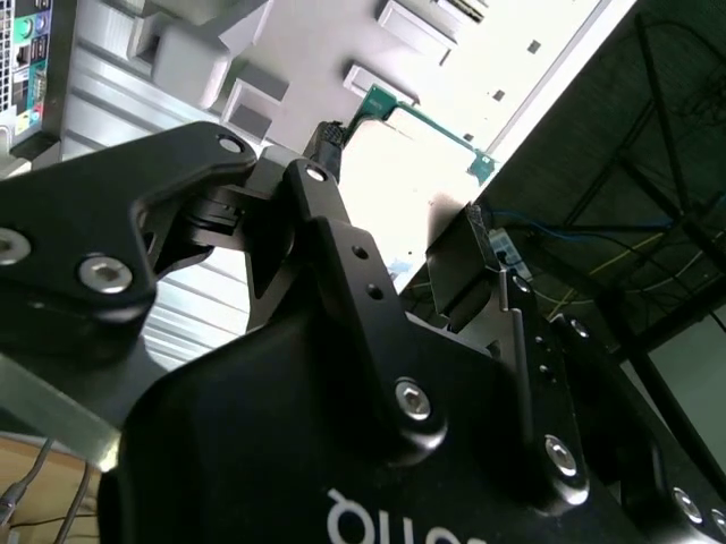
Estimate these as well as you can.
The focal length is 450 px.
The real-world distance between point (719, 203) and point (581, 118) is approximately 525 mm.
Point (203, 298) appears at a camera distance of 487 mm.
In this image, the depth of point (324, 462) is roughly 62 mm.
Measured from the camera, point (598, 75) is 1090 mm away.
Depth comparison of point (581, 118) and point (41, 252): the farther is point (581, 118).
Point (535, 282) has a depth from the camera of 1489 mm.
